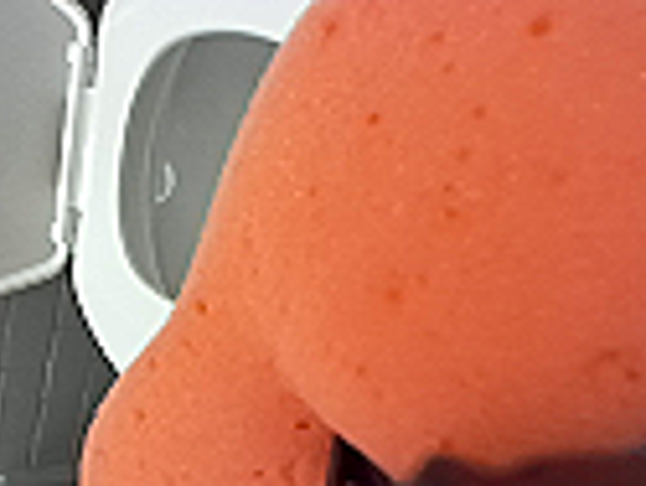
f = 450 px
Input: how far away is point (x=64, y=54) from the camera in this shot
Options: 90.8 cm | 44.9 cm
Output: 44.9 cm
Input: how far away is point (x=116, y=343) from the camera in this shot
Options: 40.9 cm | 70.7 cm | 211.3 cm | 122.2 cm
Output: 40.9 cm
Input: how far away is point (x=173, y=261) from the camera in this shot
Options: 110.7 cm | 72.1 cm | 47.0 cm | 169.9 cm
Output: 47.0 cm
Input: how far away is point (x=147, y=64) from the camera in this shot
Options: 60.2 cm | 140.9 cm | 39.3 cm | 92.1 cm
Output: 39.3 cm
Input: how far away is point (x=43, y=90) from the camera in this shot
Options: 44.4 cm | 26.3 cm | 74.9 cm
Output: 44.4 cm
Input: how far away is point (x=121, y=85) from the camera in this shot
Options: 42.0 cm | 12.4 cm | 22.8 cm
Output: 42.0 cm
